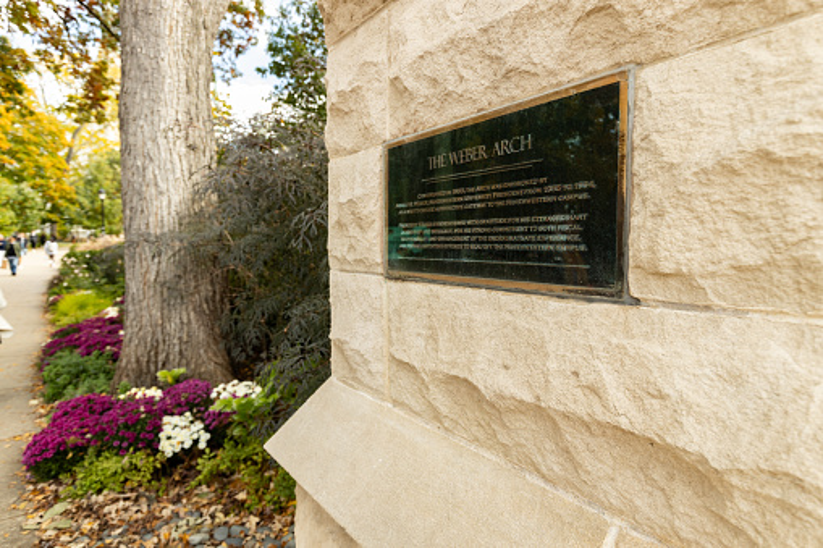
Could you tell me the width of the bronze plaque (millimeters)?
=> 490 millimetres
How much distance lies between the plaque frame located at (621,196) and the bronze plaque located at (516,196), point to point (millimeters)?
=> 211 millimetres
Which is farther away in this picture, the plaque frame or the bronze plaque?
=> the bronze plaque
